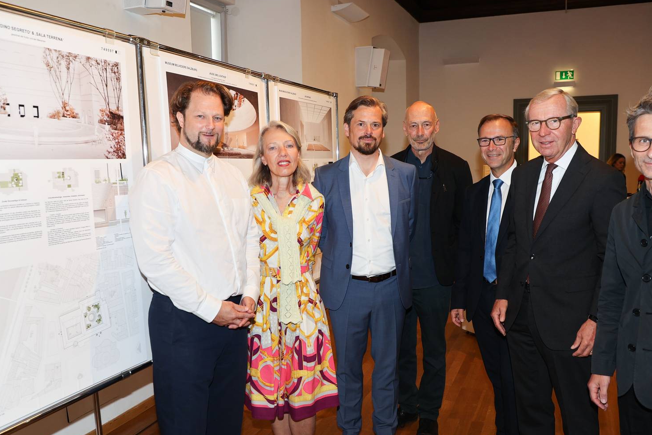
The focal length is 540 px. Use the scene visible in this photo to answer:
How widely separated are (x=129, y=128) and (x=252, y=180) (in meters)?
0.61

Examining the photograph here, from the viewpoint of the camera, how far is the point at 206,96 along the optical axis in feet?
7.44

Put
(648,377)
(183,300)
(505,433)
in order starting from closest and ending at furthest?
(648,377), (183,300), (505,433)

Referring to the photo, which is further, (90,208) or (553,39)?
(553,39)

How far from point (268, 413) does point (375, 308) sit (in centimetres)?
77

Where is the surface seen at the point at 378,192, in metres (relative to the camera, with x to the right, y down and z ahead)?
(0.28, -0.13, 2.93)

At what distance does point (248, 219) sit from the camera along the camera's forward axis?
247cm

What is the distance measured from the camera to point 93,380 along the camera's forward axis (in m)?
2.29

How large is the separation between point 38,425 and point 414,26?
802 cm

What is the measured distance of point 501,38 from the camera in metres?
8.92

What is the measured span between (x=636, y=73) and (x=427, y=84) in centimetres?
317

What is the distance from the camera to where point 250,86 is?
3563mm

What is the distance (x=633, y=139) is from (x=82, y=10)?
8.69 feet

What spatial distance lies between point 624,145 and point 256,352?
777 centimetres

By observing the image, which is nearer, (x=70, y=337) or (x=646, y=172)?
(x=646, y=172)

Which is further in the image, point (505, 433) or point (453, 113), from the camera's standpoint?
point (453, 113)

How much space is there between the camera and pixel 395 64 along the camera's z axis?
872cm

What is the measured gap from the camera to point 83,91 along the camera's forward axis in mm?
2256

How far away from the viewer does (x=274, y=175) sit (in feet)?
8.93

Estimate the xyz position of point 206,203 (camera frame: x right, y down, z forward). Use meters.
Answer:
(-0.49, -0.06, 2.25)

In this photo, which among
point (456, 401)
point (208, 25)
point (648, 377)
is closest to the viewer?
point (648, 377)

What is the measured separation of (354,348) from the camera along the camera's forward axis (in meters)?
2.91

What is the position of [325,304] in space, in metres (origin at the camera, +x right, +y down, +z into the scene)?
(0.00, 0.47, 2.92)
